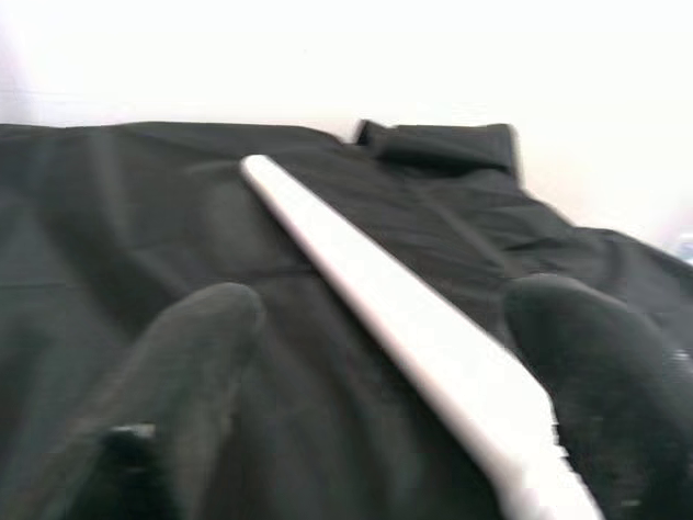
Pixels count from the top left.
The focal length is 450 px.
Input: depth from camera for the spot at pixel (239, 59)
Output: Maybe 496 mm.
Input: Which one is less deep in the scene, the spot at pixel (134, 108) or the spot at pixel (635, 388)?
Output: The spot at pixel (635, 388), it seems.
Input: The spot at pixel (416, 210) is less than 180 mm from camera, true? (Y/N)
Output: N.
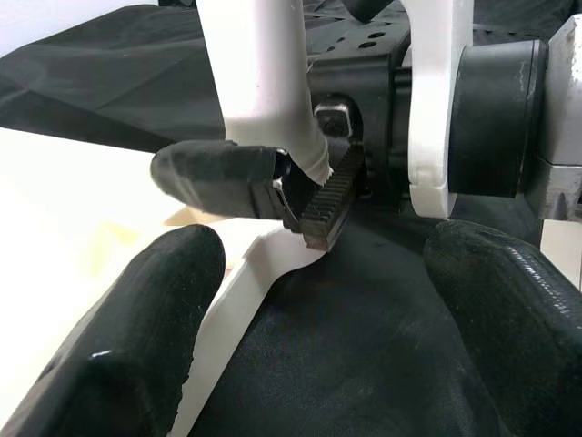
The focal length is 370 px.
Input: depth from camera for the spot at pixel (265, 373)
Output: Maybe 149 mm.
Input: Which one is less deep in the scene, the spot at pixel (261, 419) or the spot at pixel (164, 349)?
Output: The spot at pixel (164, 349), it seems.
Input: The spot at pixel (541, 311) is less than 92 mm from camera, true? (Y/N)
Output: Y.
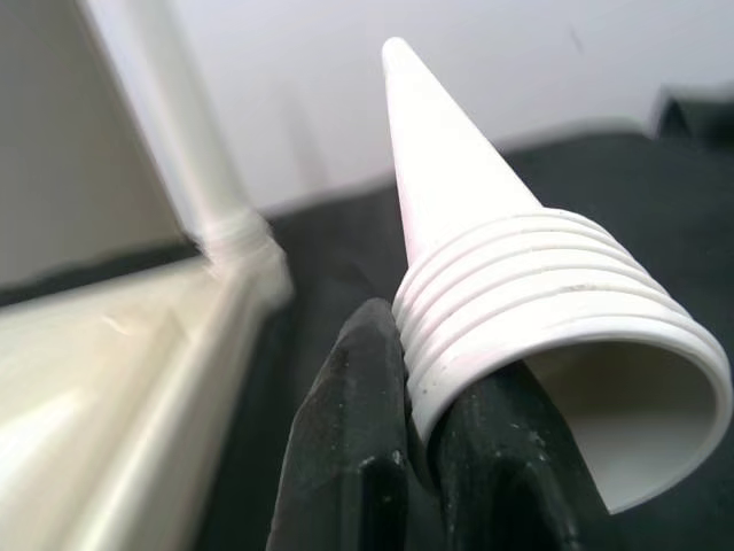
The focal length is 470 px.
Input: depth from camera for the spot at pixel (474, 382)
Output: Maybe 60 mm.
Input: Which one is less deep in the scene, the spot at pixel (143, 434) or the spot at pixel (719, 401)?
Output: The spot at pixel (719, 401), it seems.
Input: The spot at pixel (591, 270) is less than 40 mm from camera, true? (Y/N)
Output: N.
